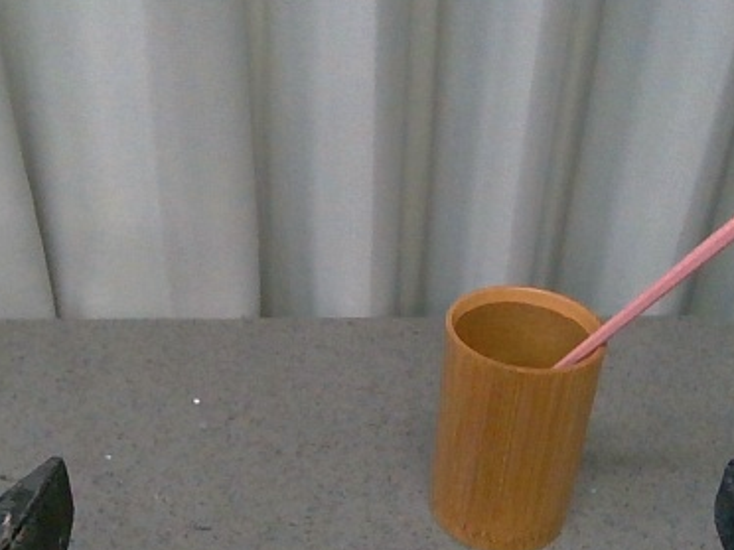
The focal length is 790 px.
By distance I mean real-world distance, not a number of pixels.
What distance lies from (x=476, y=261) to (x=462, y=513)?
10.54 inches

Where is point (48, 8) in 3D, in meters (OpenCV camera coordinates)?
(-0.223, -0.186, 0.540)

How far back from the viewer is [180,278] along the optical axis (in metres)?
0.622

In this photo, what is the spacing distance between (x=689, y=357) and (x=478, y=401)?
0.293 metres

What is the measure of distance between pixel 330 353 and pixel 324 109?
0.184 metres

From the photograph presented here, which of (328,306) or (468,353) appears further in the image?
(328,306)

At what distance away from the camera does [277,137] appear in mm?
612

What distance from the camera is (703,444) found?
0.529 meters

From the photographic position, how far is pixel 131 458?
19.36 inches

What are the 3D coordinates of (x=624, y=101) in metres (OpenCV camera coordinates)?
(0.196, -0.133, 0.620)

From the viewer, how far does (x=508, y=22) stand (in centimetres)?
56.7

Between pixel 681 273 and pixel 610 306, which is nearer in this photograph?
pixel 681 273

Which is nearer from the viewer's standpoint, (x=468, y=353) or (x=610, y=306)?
(x=468, y=353)

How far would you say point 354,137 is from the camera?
22.99 inches

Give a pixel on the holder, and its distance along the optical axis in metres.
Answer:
(515, 422), 0.391 metres

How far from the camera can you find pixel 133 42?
525 millimetres

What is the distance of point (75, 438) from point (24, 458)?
3.4 cm

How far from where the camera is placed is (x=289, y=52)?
1.891 ft
